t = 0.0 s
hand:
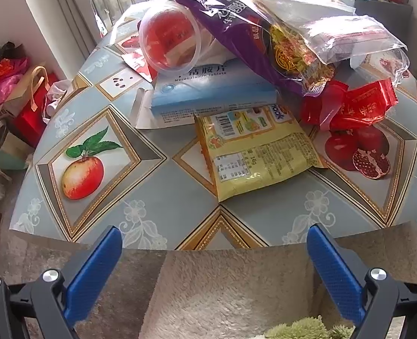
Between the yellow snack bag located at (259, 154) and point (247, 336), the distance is 6.4 inches.
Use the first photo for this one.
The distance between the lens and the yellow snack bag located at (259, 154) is 8.0 inches.
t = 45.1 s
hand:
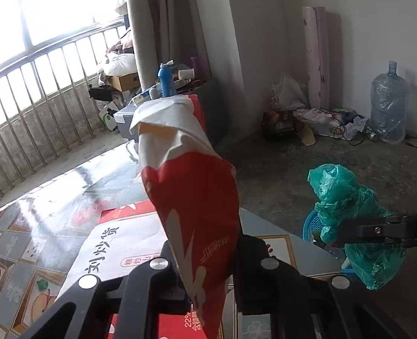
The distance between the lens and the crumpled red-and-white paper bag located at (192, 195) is 2.8 inches.
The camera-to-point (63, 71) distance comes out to 68.4 inches.
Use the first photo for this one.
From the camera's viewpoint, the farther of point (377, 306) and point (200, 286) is point (200, 286).
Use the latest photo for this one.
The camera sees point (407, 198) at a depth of 29.8 inches.
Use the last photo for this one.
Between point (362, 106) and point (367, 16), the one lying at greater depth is point (362, 106).
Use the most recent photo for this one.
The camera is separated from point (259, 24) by 49.3 inches.
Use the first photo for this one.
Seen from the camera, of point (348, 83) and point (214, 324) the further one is point (348, 83).
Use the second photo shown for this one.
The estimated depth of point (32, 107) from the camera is 64.8 inches.
